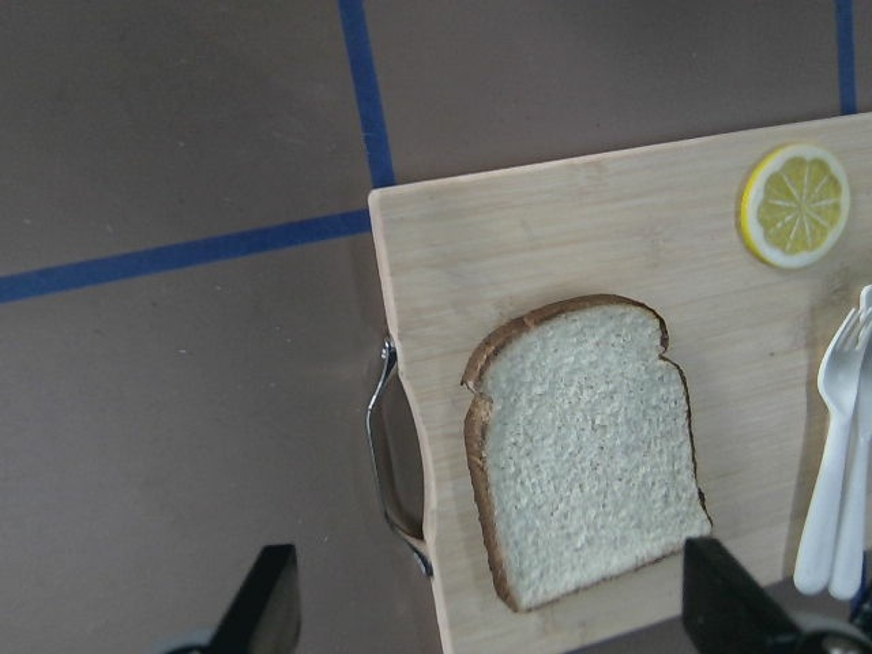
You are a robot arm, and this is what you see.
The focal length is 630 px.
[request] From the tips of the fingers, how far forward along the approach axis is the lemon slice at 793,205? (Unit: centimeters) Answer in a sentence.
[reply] The remaining forward travel before the fingers are even with the lemon slice at 793,205 is 14.8 centimeters.
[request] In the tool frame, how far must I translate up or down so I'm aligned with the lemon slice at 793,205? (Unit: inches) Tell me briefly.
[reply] It's 3.9 inches up in the gripper's frame.
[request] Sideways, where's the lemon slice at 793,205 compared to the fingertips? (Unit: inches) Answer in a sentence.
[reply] The arm's lateral step to align the jaws with the lemon slice at 793,205 is 6.1 inches right.
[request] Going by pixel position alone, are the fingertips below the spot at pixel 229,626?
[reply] No.
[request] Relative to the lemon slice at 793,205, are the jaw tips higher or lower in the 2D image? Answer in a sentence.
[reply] The jaw tips are lower in the 2D image.
